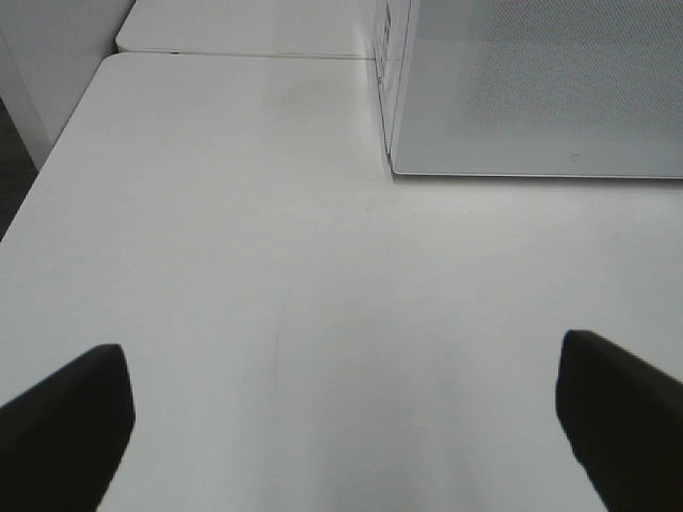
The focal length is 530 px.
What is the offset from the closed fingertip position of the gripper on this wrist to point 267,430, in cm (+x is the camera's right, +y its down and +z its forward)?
(-4.9, 10.2, 23.8)

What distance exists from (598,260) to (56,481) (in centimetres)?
48.4

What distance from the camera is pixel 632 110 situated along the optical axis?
487 millimetres

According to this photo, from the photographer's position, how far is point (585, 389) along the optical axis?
0.357 feet

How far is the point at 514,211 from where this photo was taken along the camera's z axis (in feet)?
1.713

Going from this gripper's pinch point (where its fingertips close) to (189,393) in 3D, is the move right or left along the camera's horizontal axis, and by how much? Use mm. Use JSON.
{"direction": "left", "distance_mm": 106}

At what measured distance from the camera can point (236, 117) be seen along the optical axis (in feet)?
1.991

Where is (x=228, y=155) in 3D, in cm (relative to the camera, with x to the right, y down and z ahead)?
(-11.7, -8.3, 56.0)

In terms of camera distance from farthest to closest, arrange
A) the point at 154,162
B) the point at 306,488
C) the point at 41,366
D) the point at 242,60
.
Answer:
the point at 242,60
the point at 154,162
the point at 41,366
the point at 306,488

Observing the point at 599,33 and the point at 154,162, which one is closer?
the point at 599,33

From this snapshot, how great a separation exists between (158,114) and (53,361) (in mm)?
314

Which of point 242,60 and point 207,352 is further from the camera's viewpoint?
point 242,60

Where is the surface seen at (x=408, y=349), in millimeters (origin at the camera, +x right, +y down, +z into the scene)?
(53, 90, 408)

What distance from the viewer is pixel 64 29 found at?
58.1 centimetres

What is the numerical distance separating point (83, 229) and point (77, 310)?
91 millimetres

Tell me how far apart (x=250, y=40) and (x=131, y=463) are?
0.569 metres

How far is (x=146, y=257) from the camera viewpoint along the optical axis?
0.459 meters

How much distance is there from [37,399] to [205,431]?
0.288 metres

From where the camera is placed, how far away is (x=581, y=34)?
0.435 metres

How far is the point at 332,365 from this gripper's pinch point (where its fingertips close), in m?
0.283

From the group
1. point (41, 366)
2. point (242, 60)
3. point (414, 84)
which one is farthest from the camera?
point (242, 60)

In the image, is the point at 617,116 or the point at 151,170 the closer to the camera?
the point at 617,116

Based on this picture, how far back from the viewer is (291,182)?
53.6 cm

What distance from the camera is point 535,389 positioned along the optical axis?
0.391 m

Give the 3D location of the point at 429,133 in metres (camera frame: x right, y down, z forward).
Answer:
(0.086, -0.095, 0.504)

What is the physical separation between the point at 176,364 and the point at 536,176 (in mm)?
391

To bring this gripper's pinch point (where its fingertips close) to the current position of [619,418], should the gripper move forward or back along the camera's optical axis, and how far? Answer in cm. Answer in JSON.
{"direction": "back", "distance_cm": 2.3}
